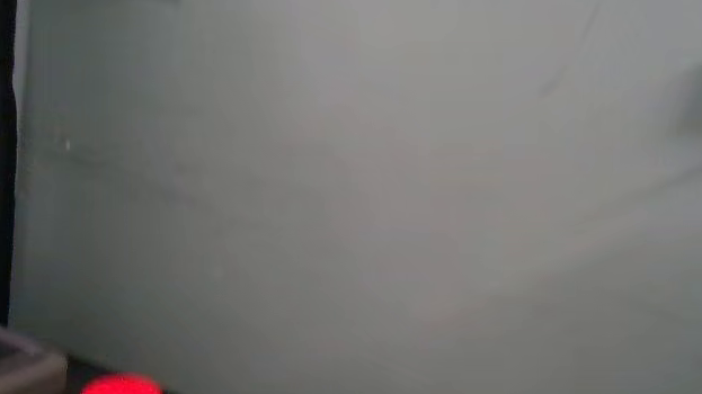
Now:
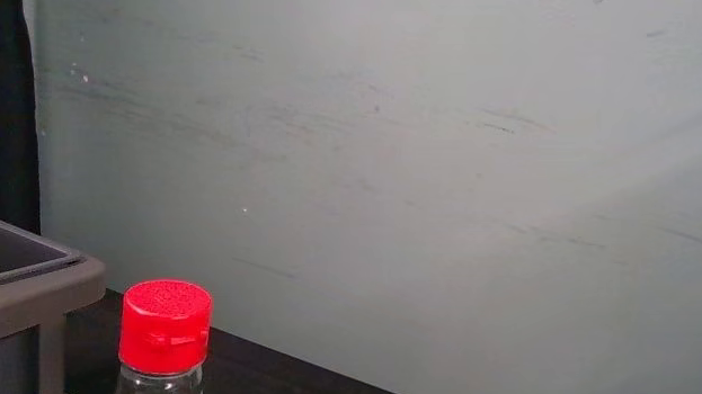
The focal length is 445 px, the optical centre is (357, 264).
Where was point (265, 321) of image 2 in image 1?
[236, 381]
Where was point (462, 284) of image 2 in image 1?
[429, 345]
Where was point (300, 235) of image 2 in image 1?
[272, 297]
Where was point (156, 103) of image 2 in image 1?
[135, 169]
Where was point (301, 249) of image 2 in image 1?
[273, 310]
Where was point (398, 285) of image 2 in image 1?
[367, 346]
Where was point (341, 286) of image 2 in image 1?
[312, 346]
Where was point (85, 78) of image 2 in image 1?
[67, 144]
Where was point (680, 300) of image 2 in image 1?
[634, 360]
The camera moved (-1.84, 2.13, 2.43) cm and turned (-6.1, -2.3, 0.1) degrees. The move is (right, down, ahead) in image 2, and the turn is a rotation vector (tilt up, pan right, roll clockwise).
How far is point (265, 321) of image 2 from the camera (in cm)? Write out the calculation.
Match in image 1: (236, 381)
Lens distortion: small
With the camera's turn undone = (236, 381) rotated by (6.1, 2.3, -0.1) degrees = (258, 331)
Shift in y = 331 - 321 = 10 px
Pixels from centre = 331 - 264 = 67 px
Depth = (focal length * move down - pixels from centre * move ahead) / shift = (445 * 2.13 - 67 * 2.43) / 10 = (947.85 - 162.81) / 10 = 785.04 / 10 = 78.5 cm
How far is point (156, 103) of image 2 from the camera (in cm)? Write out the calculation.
Match in image 1: (135, 169)
Lens distortion: small
With the camera's turn undone = (135, 169) rotated by (6.1, 2.3, -0.1) degrees = (151, 121)
Shift in y = 121 - 103 = 18 px
Pixels from centre = 121 - 264 = -143 px
Depth = (focal length * move down - pixels from centre * move ahead) / shift = (445 * 2.13 - (-143) * 2.43) / 18 = (947.85 - (-347.49)) / 18 = 1295.34 / 18 = 72.0 cm
